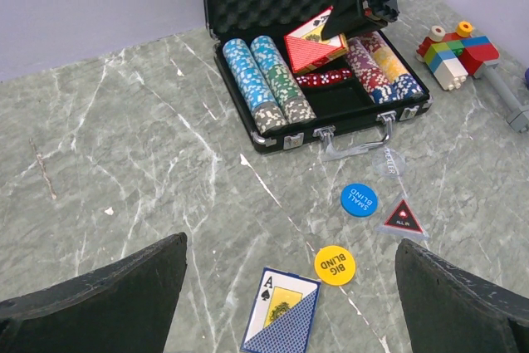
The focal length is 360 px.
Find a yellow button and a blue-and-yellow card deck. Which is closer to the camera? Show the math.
Yellow button: pixel (335, 266), depth ≈ 42.8 cm
Blue-and-yellow card deck: pixel (277, 334), depth ≈ 36.4 cm
Comparison: 36.4 < 42.8
Answer: blue-and-yellow card deck
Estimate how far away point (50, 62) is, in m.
0.519
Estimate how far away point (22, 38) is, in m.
0.477
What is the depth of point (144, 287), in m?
0.108
